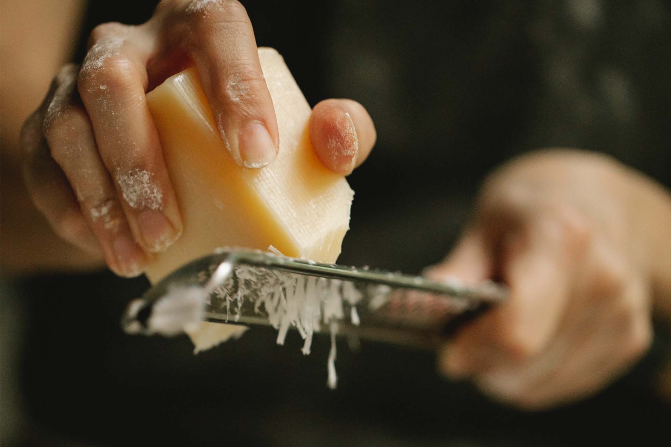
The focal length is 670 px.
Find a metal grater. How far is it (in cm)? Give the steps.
Pixel: (312, 291)
Endpoints: (132, 302), (500, 302)
Size in the image = 500 - 132 = 368 px
Physical size ≈ 13.0 cm
Distance from the camera = focal length · physical size / size in the image = 670 · 13.0 / 368 = 23.7 cm
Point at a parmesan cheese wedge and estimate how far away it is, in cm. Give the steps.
Pixel: (245, 193)
Endpoints: (192, 70), (286, 255)
Size in the image = √((286 - 192)² + (255 - 70)²) = 208 px
Physical size ≈ 7.1 cm
Distance from the camera = focal length · physical size / size in the image = 670 · 7.1 / 208 = 22.9 cm
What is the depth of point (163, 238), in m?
0.23
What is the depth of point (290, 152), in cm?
23.2
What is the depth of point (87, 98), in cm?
22.4
